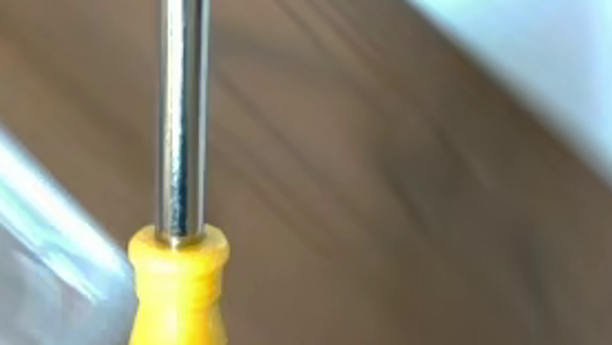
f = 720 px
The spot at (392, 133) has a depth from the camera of 435 mm.
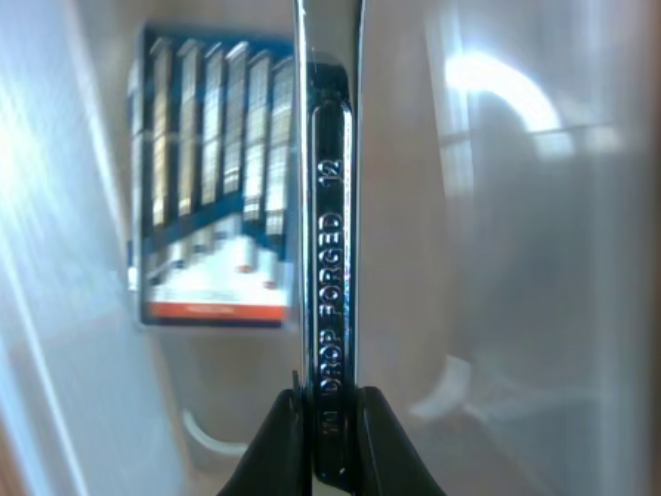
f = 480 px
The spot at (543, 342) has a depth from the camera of 261 mm.
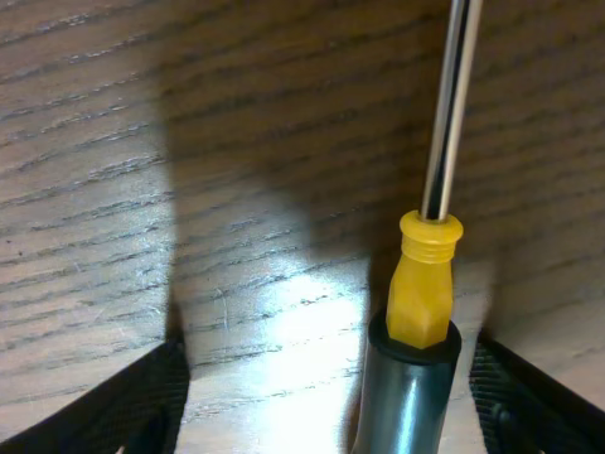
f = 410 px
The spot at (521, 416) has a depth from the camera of 68 mm.
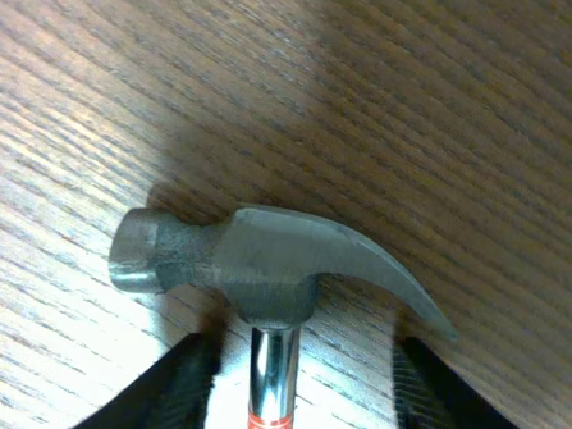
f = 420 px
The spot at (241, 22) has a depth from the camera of 83 mm.
